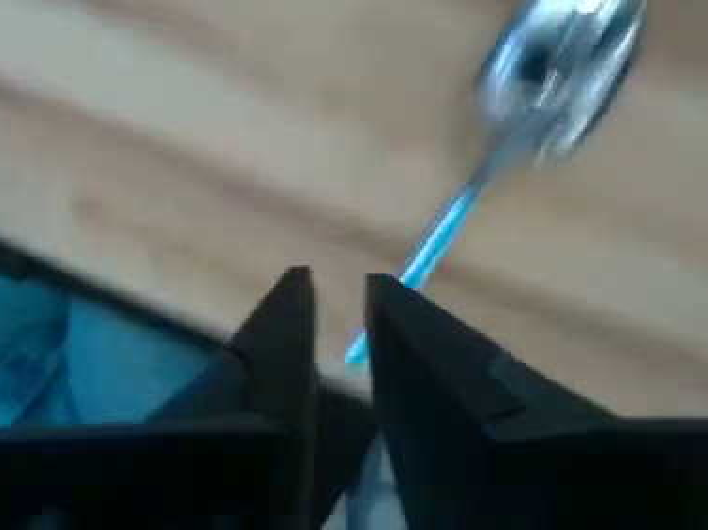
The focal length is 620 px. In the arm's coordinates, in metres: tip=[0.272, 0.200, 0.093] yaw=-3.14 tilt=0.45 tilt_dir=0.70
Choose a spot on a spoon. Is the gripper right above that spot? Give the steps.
Spoon: pixel (559, 59)
Going straight down, the gripper lands at: (446, 64)
Gap right in the picture ~ 0.031 m
Gap up in the picture ~ 0.009 m
Picture right, in the arm's axes = (cos(yaw), sin(yaw)) = (cos(-3.14), sin(-3.14)) = (-1.000, -0.002)
Picture up, in the arm's axes = (-sin(yaw), cos(yaw)) = (0.002, -1.000)
Move = gap right * picture right + gap up * picture up = 0.031 * (-1.000, -0.002) + 0.009 * (0.002, -1.000) = (-0.031, -0.009) m
New position = tip + move = (0.272, 0.200) + (-0.031, -0.009) = (0.241, 0.191) m
Distance to move = sqrt((-0.031)**2 + (-0.009)**2) = 0.032 m
Lined up (within 0.02 m)? 0.032 >= 0.02, so no
